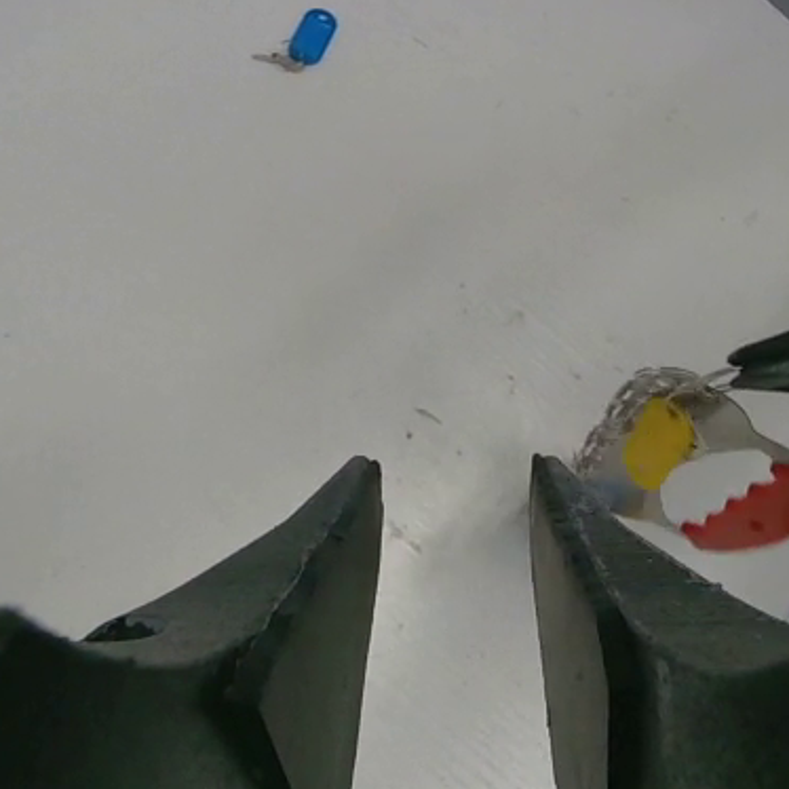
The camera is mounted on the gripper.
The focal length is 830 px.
Q: Report the distance the red grip at (783, 505) lies ahead of the fingertips along the gripper's heading. Roughly is fine.
A: 8 cm
Q: does the gripper need to shift right to line up with the yellow tag at (661, 441)
(yes/no)
A: yes
Q: How deep is the yellow tag at (661, 441) relative to the fingertips, in the gripper's pointing direction? Roughly is fine.
A: 10 cm
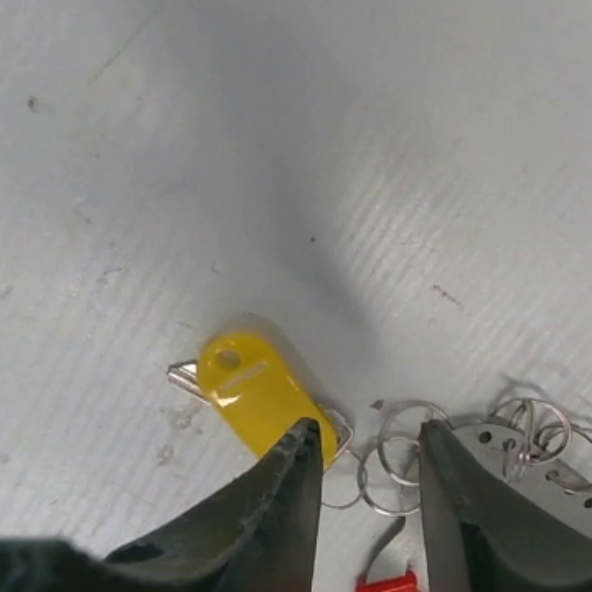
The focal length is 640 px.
Q: Report the distance the yellow tag at (244, 376) lies ahead of the fingertips along the gripper's heading. Roughly is fine.
A: 2 cm
Q: does the gripper need to shift right to line up with the yellow tag at (244, 376)
(yes/no)
A: no
